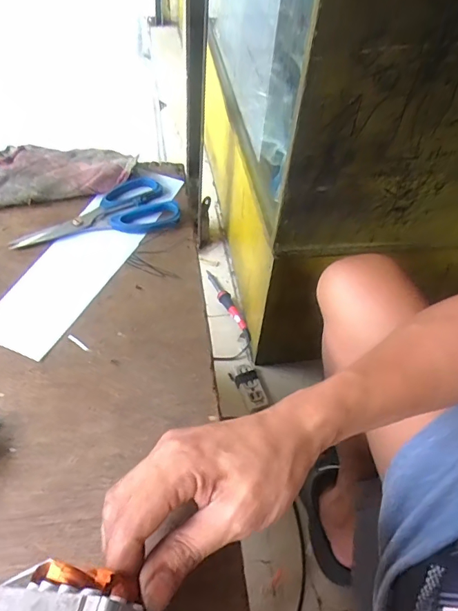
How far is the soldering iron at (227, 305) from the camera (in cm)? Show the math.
Edges: (206, 271), (250, 337)
Physical size across the line of sight ≈ 18.8 cm
Size in the image = sqrt((250 - 206)^2 + (337 - 271)^2) = 79 px
Focal length ≈ 440 px
Distance = focal length * physical size / size in the image = 440 * 18.8 / 79 = 104.7 cm
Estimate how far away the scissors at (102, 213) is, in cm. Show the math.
Edges: (14, 249), (152, 176)
Physical size across the line of sight ≈ 17.1 cm
Size in the image = sqrt((152 - 14)^2 + (249 - 176)^2) = 156 px
Distance = focal length * physical size / size in the image = 440 * 17.1 / 156 = 48.2 cm
